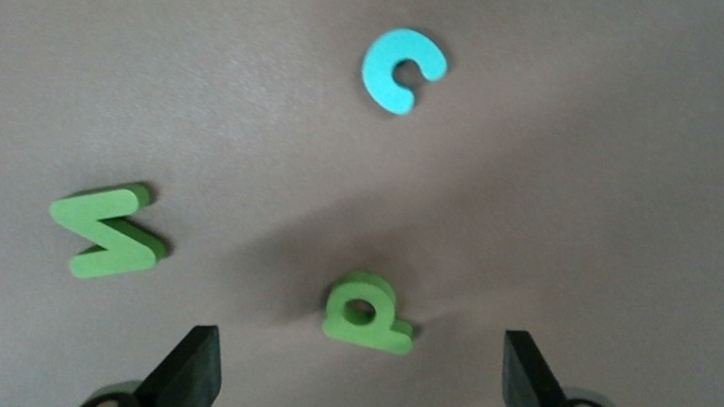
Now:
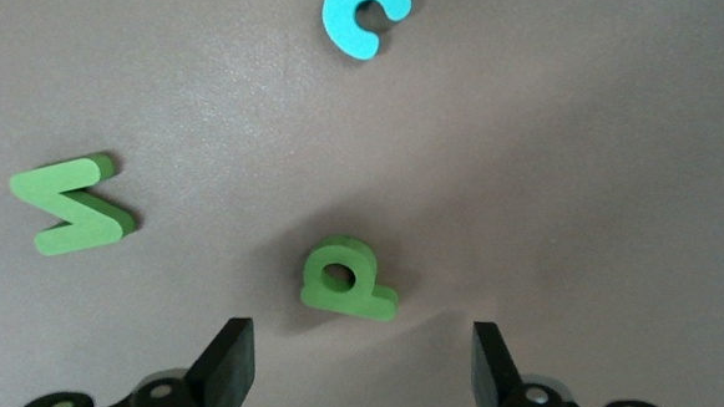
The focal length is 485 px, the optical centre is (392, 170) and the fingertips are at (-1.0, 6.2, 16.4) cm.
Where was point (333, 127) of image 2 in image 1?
[363, 171]
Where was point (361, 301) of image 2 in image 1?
[380, 335]
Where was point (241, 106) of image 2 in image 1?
[276, 147]
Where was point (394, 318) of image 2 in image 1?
[410, 350]
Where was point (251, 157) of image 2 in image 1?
[282, 195]
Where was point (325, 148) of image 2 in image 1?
[354, 190]
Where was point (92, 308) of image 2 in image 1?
[118, 328]
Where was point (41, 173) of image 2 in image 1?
[81, 201]
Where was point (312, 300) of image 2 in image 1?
[333, 332]
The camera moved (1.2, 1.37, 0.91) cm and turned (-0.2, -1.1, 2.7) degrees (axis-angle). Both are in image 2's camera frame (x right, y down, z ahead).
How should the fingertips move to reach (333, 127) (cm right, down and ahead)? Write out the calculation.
Same point in image 1: (363, 171)
Lens distortion: small
Without the rotation = (363, 171) rotated by (0.2, 1.1, -2.7) degrees = (372, 170)
Disparity in y = 170 − 127 = 43 px
Pixels from centre = 170 − 170 = 0 px
Depth = (focal length × move down − pixels from centre × move ahead) / disparity = (485 × 1.37 − 0 × 0.91) / 43 = (664.45 − 0) / 43 = 664.45 / 43 = 15.5 cm
Right of the camera = (x − centre x) × depth / focal length = (333 − 392) × 15.5 / 485 = -1.9 cm
Down from the camera = (y − centre y) × depth / focal length = (127 − 170) × 15.5 / 485 = -1.4 cm
Offset = (right, down, depth) − fingertips = (-1.9, -1.4, 15.5) − (-1.0, 6.2, 16.4) = (-0.9, -7.6, -0.9) cm
Would closing now pinch that exact spot? no
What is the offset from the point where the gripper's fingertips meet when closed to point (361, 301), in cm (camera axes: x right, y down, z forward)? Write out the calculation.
Same point in image 1: (380, 335)
Lens distortion: small
Without the rotation = (380, 335) rotated by (0.2, 1.1, -2.7) degrees = (397, 333)
Disparity in x = 397 − 361 = 36 px
Pixels from centre = 397 − 392 = 5 px
Depth = (focal length × move right − pixels from centre × move ahead) / disparity = (485 × 1.2 − 5 × 0.91) / 36 = (582 − 4.55) / 36 = 577.45 / 36 = 16.0 cm
Right of the camera = (x − centre x) × depth / focal length = (361 − 392) × 16.0 / 485 = -1.0 cm
Down from the camera = (y − centre y) × depth / focal length = (301 − 170) × 16.0 / 485 = 4.3 cm
Offset = (right, down, depth) − fingertips = (-1.0, 4.3, 16.0) − (-1.0, 6.2, 16.4) = (0.0, -1.9, -0.4) cm
Would closing now pinch that exact spot? no
